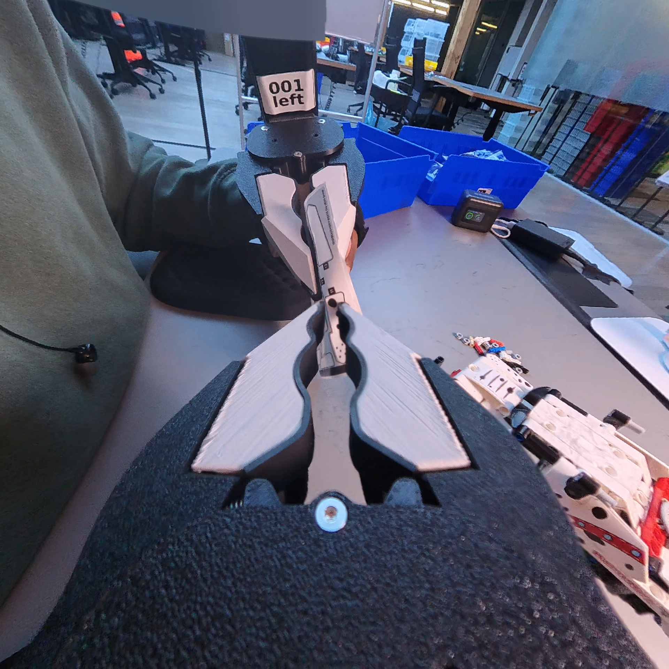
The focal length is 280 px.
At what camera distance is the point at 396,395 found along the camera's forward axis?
8.2 centimetres

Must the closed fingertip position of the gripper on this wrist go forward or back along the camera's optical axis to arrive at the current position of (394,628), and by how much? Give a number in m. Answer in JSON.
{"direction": "back", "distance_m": 0.113}

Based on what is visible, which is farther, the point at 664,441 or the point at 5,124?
the point at 664,441

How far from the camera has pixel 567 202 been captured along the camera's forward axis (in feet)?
10.992

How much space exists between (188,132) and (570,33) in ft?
17.430

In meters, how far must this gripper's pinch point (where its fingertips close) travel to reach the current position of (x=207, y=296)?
0.196

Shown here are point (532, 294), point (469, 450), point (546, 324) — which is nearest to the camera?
point (469, 450)

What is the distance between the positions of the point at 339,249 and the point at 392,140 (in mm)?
562

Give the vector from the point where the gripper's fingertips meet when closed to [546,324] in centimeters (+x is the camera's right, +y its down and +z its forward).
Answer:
(29.2, 0.1, 23.5)

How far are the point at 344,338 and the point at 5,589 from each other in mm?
216

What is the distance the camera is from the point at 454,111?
3210 mm

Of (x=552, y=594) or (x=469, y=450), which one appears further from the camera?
(x=469, y=450)

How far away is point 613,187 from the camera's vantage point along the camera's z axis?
3.601m

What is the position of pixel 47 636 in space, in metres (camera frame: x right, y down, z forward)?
(-0.042, 0.044, 0.041)

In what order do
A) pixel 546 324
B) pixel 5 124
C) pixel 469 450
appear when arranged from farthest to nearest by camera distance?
1. pixel 546 324
2. pixel 5 124
3. pixel 469 450

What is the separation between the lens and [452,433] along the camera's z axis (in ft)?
0.235

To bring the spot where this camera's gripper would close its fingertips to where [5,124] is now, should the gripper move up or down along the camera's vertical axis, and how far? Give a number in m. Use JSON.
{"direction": "up", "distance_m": 0.116}

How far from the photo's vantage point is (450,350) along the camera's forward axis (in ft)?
1.062

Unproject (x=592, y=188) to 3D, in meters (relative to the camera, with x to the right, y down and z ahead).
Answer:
(3.485, -1.972, 3.796)

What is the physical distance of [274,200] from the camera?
18.4 cm

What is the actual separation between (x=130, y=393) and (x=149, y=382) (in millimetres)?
15

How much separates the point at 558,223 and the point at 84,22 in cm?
572.9

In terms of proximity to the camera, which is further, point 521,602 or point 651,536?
point 651,536

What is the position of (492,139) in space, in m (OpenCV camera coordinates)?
(0.419, -0.516, 0.745)

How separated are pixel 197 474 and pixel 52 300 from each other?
0.207m

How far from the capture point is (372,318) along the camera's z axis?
339mm

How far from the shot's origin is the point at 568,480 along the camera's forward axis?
0.149 m
